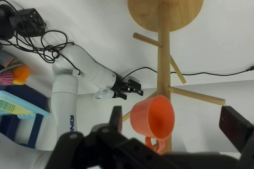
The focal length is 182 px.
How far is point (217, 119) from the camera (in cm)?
69.9
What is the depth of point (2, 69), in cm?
63.2
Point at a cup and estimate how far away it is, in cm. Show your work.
Position in the image: (149, 118)
Edge pixels: (140, 101), (169, 136)
Span in the image = sqrt((169 - 140)^2 + (136 - 101)^2) = 45 px
Real span: about 6.2 cm
Distance from the camera = focal length * real span / span in the image = 182 * 6.2 / 45 = 25.1 cm
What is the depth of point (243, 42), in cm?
51.1
